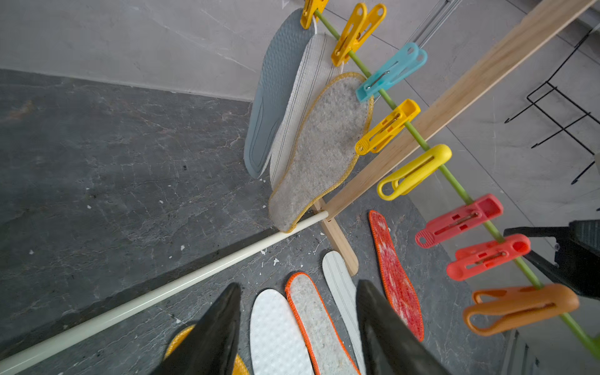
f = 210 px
Say which is more distant from the camera: the surface at column 51, row 242 or the surface at column 121, row 157.
Answer:
The surface at column 121, row 157
Say which is more distant from the camera: the surface at column 294, row 62 or the surface at column 189, row 242.
Answer:
The surface at column 189, row 242
Say which is more distant from the camera: the surface at column 128, row 349 or the surface at column 108, row 145.
Answer:
The surface at column 108, row 145
Give me the range from the camera to the surface at column 52, row 163.
Answer:
~25.6 centimetres
distance the surface at column 108, row 145 and the surface at column 189, row 242
Answer:
~17.8 centimetres
Could you work out the distance between the surface at column 51, row 242 and the surface at column 128, row 349?
Answer:
~13.3 centimetres
